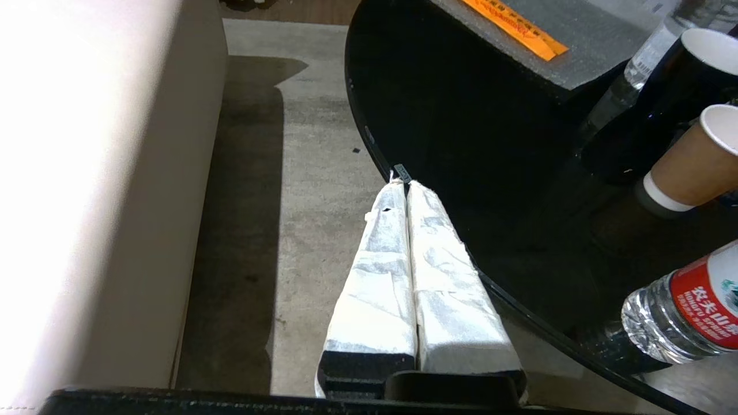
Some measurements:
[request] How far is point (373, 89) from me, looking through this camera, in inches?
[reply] 18.0 inches
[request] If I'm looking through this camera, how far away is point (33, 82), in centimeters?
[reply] 39.2 centimeters
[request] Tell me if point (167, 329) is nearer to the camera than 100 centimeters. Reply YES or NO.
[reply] YES
